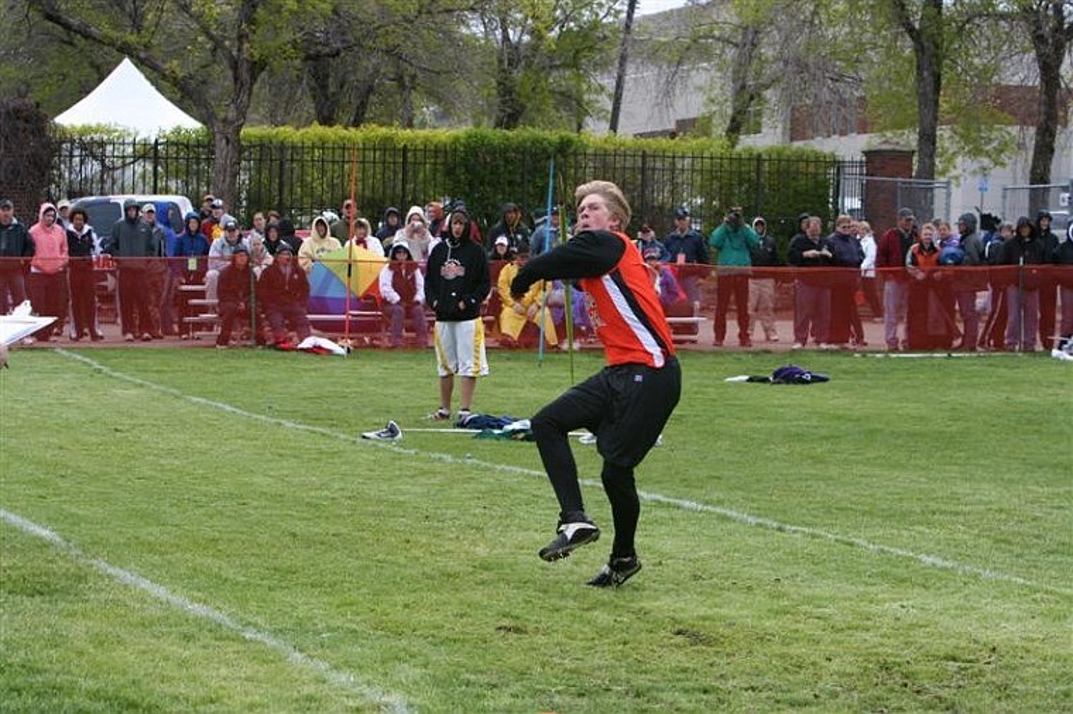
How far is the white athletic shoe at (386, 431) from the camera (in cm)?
1475.0
